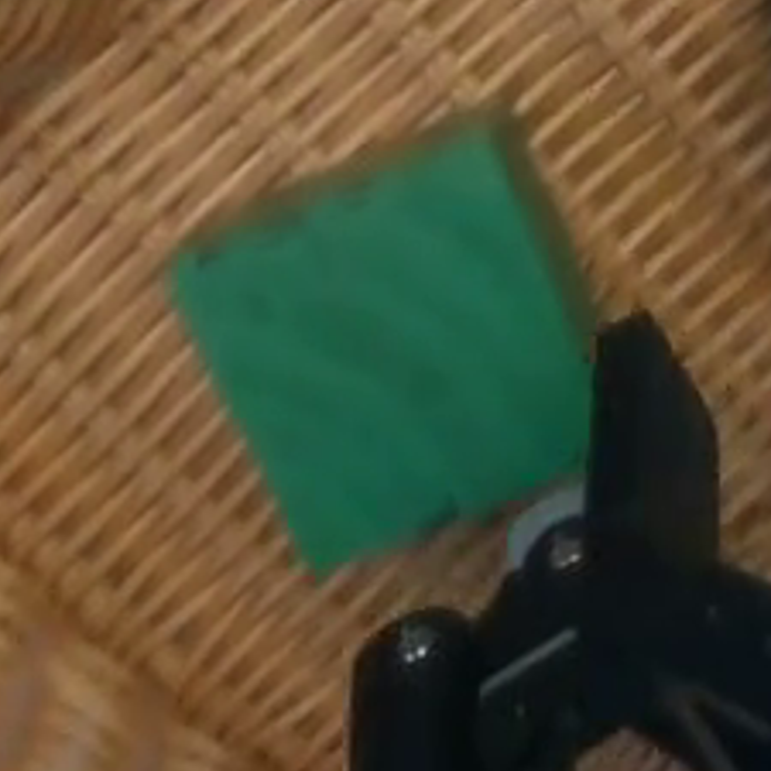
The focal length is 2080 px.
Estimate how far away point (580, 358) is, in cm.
28.5
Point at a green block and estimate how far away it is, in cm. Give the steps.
Pixel: (392, 320)
Edge pixels: (233, 416), (578, 271)
Size in the image = √((578 - 233)² + (416 - 271)²) = 374 px
Physical size ≈ 5.2 cm
Depth = focal length · physical size / size in the image = 2080 · 5.2 / 374 = 28.9 cm
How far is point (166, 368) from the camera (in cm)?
34.1
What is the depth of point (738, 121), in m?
0.328
